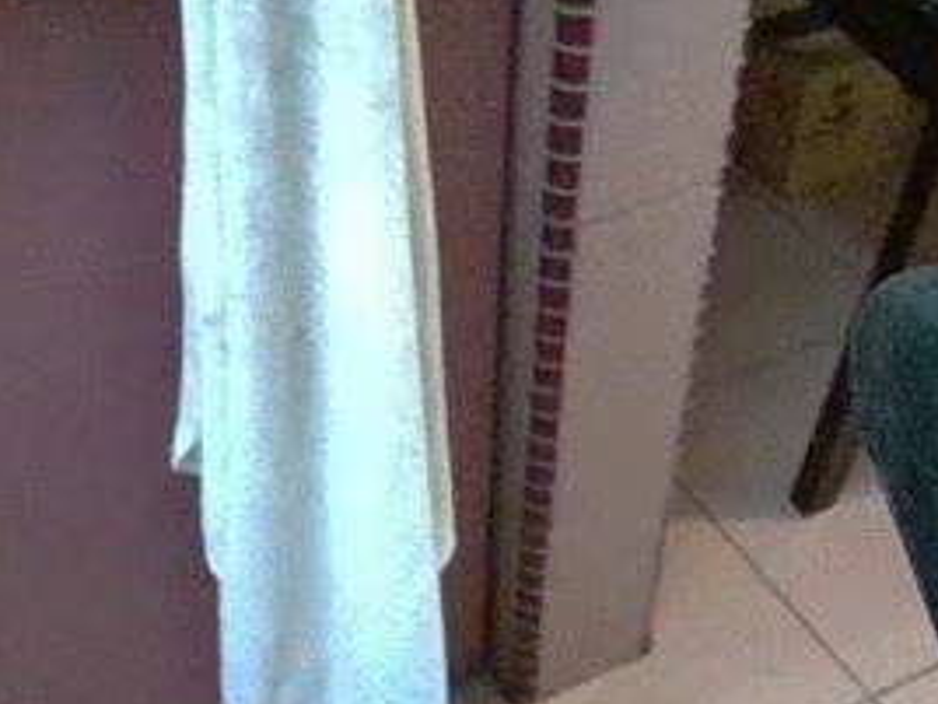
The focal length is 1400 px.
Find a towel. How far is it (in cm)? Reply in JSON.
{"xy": [309, 432], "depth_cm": 56.0}
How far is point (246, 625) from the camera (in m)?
0.648
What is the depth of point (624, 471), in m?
0.830
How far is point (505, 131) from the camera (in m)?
0.677
